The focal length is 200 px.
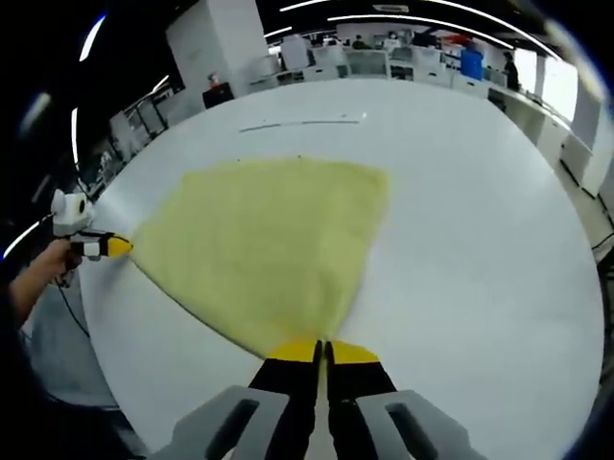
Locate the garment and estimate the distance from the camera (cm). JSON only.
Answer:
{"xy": [273, 240], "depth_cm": 18.6}

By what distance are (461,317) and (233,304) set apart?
177 millimetres

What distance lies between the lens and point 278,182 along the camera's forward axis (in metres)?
0.235

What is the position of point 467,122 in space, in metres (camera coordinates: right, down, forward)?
(0.322, -0.271, 0.290)

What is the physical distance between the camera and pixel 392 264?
14.6 centimetres

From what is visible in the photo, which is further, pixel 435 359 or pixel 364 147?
pixel 364 147

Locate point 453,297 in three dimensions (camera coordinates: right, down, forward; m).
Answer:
(0.097, 0.037, 0.121)

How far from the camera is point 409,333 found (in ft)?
0.378

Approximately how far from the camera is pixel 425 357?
103mm

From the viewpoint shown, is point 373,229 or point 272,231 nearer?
point 373,229

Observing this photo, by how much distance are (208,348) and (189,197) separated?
24.0 cm

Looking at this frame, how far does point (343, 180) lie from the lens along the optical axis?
21.9 cm

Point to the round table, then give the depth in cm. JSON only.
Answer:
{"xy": [480, 240], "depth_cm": 14.1}

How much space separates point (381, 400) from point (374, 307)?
0.079 m

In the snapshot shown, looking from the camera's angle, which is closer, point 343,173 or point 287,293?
point 287,293

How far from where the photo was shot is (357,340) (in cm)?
11.9

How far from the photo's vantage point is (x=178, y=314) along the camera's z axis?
152 millimetres

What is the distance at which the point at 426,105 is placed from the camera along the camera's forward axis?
354 millimetres

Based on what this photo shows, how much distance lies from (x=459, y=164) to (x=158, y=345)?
404 mm
